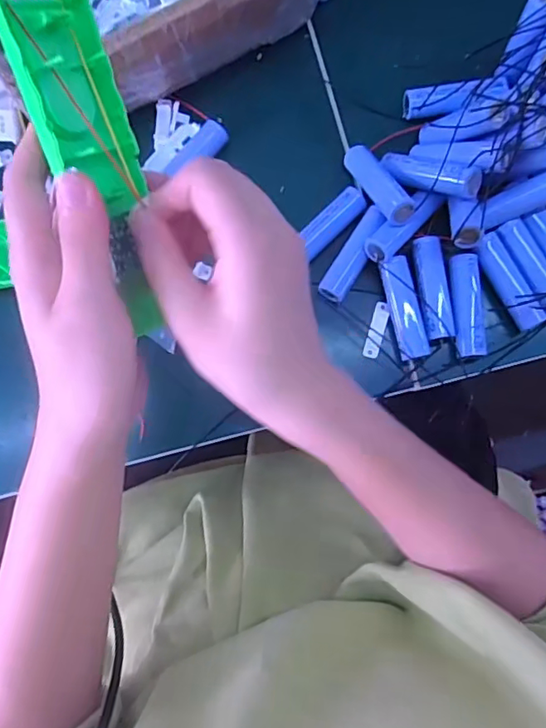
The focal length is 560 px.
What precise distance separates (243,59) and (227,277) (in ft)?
0.78

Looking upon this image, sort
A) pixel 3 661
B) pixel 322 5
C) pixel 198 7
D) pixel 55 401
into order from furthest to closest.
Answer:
pixel 322 5 → pixel 198 7 → pixel 3 661 → pixel 55 401

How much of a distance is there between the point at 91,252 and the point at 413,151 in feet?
0.77

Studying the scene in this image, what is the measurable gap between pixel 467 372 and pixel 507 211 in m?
0.10

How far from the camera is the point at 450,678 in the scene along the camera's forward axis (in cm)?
25.6

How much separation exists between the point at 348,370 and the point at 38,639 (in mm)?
228

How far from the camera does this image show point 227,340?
238mm

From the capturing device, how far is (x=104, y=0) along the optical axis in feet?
1.12

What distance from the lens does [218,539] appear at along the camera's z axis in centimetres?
40.8

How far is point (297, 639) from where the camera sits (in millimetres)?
300

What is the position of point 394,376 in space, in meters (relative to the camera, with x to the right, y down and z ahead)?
(0.078, 0.008, 0.355)

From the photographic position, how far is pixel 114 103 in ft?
0.83

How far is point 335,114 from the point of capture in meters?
0.38

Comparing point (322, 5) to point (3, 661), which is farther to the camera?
point (322, 5)

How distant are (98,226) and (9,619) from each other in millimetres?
197

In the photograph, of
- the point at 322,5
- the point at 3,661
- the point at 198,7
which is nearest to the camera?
the point at 3,661

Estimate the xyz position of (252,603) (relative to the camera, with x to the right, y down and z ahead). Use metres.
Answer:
(-0.013, 0.155, 0.362)

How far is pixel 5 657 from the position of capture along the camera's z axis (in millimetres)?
277

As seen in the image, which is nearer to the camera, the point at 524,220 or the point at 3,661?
the point at 3,661

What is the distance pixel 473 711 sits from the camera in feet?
0.76

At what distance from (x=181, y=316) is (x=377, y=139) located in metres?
0.22

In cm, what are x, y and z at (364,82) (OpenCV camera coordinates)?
(6.4, -19.6, 38.7)

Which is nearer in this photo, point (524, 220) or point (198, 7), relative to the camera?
point (198, 7)
